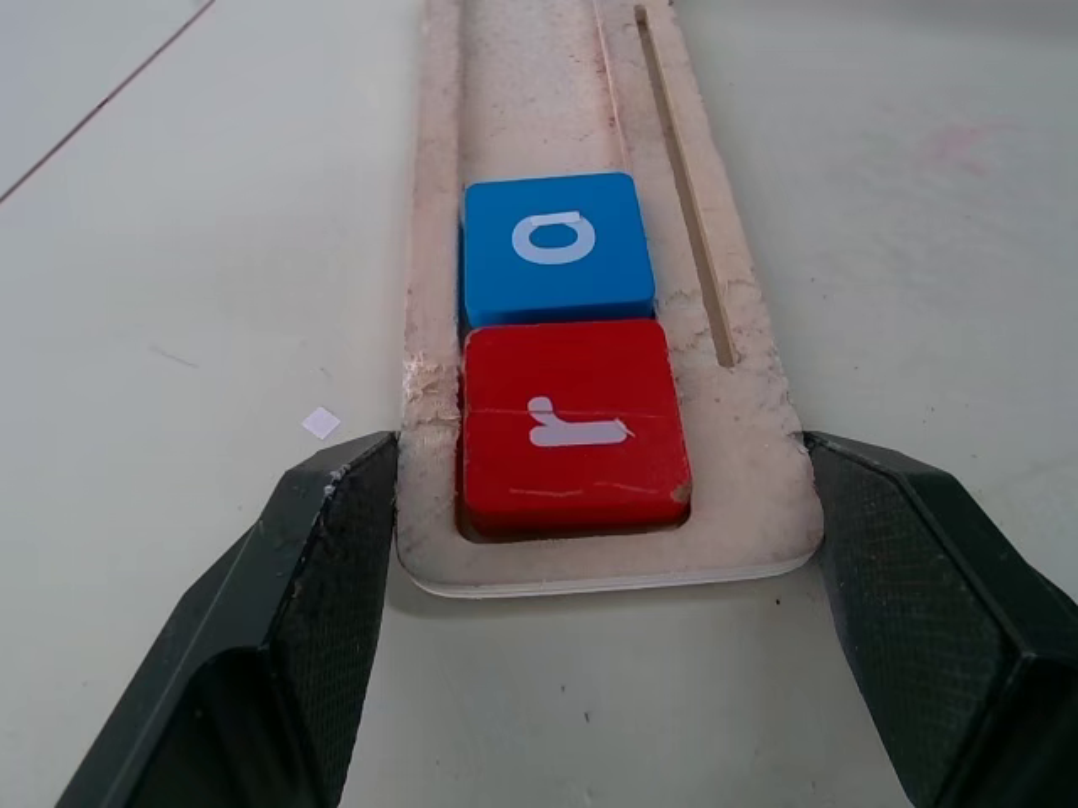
### Width across the red block at (575, 445), please.
Approximately 0.030 m.

### Pick the nearer of the red block at (575, 445) and the blue block at (556, 248).
That's the red block.

### From this vantage point, how far off is the wooden tray?
0.137 m, roughly.

